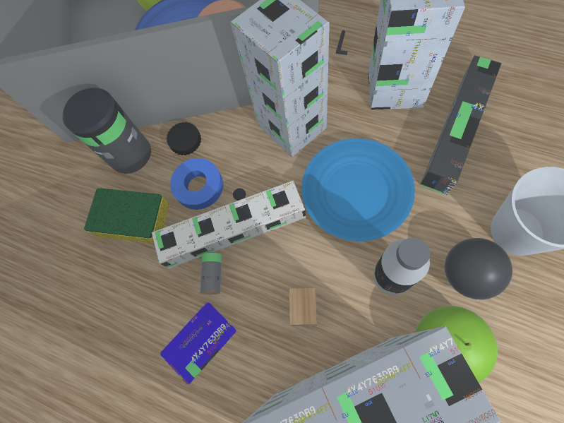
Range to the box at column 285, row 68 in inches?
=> About 15.9 inches from the camera.
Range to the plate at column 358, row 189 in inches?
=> About 21.5 inches from the camera.
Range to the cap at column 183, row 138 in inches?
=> About 23.1 inches from the camera.
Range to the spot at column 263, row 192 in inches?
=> About 20.5 inches from the camera.
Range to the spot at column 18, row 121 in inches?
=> About 25.3 inches from the camera.
